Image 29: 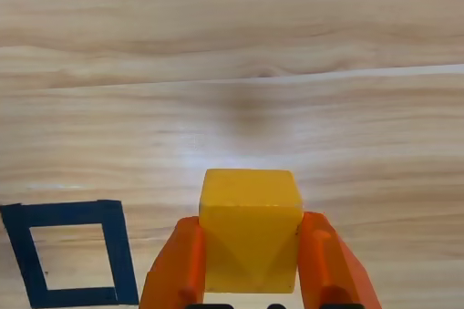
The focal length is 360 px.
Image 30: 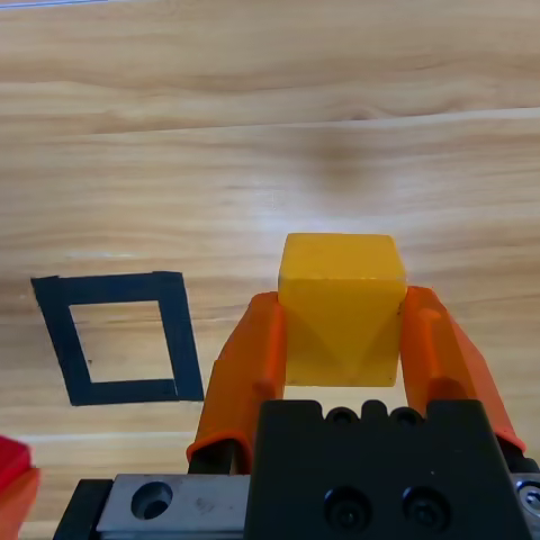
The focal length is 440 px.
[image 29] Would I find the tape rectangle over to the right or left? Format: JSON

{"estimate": "left"}

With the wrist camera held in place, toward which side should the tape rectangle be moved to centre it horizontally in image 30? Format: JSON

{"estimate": "right"}

